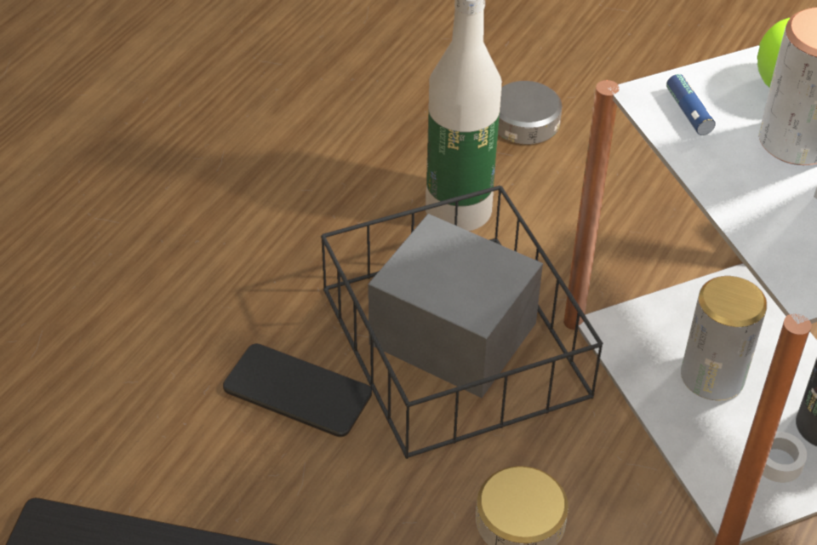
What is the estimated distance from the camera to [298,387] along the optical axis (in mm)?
1454

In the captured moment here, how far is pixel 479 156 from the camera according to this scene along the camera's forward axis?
154.0cm

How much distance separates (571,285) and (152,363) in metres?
0.439

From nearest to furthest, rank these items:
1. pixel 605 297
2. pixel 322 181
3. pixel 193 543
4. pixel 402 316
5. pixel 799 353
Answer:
pixel 799 353 → pixel 193 543 → pixel 402 316 → pixel 605 297 → pixel 322 181

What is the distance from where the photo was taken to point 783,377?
3.725 ft

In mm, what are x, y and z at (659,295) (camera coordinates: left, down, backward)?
(-270, 25, -1548)

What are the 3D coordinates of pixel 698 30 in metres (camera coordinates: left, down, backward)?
(-0.379, -0.316, -1.877)

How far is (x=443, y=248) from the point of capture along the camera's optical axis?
1.469m

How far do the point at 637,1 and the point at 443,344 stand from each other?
0.705m

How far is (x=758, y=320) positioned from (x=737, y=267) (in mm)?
217

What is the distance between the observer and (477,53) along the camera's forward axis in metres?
1.463

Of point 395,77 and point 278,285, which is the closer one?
point 278,285

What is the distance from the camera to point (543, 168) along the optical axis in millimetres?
1693

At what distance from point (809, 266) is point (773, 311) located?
399 millimetres

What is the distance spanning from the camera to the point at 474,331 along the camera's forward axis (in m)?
1.393

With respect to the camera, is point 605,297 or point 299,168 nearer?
point 605,297

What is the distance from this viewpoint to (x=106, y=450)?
140.8cm
